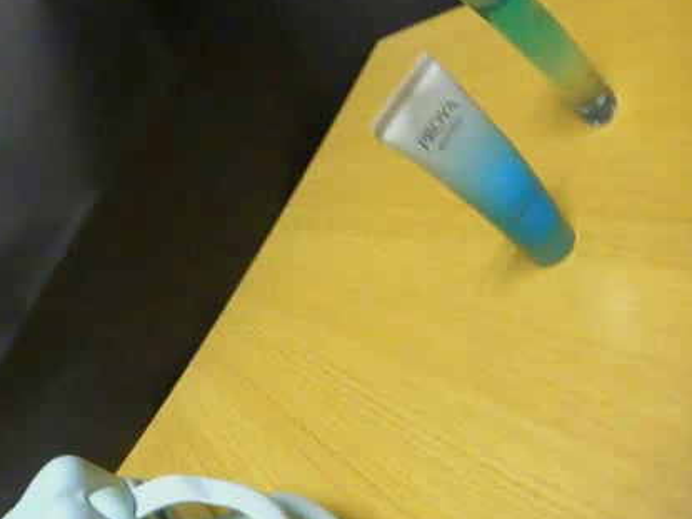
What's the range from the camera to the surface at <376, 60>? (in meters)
The depth is 0.643 meters.
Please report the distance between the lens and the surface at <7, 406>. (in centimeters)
Roughly 43.2 centimeters.
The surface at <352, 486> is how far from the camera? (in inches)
11.5 inches from the camera.
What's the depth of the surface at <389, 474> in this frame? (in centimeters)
It's about 28.0 centimeters away.
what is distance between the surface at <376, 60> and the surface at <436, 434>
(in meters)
About 0.527 meters, straight-line.
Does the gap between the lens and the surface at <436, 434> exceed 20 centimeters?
yes
